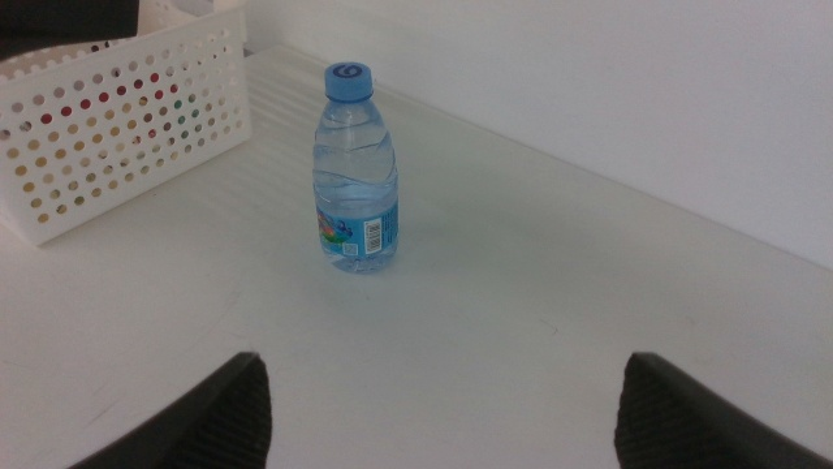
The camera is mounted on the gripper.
The bottle located at 354,164 lies to the gripper's left.
The gripper's remaining advance to be level with the bottle located at 354,164 is 30.2 cm.
